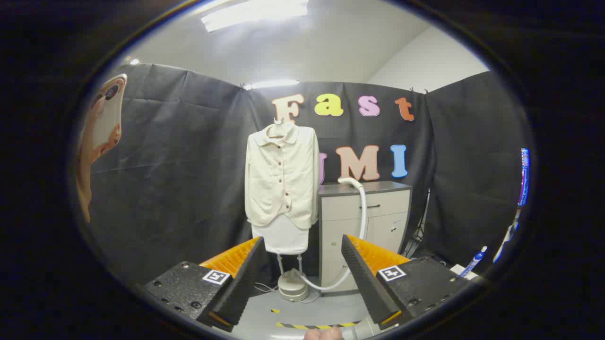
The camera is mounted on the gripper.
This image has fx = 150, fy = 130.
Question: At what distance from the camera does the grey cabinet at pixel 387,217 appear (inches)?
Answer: About 30 inches.

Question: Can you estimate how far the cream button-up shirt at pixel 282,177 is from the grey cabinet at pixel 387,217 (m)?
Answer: Roughly 0.65 meters.

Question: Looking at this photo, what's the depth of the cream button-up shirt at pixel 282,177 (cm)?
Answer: The cream button-up shirt at pixel 282,177 sits about 83 centimeters away.

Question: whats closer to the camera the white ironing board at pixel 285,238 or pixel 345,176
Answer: It's the white ironing board at pixel 285,238.

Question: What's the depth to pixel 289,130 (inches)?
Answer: It's about 33 inches away.

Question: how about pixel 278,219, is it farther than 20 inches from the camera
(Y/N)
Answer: Y

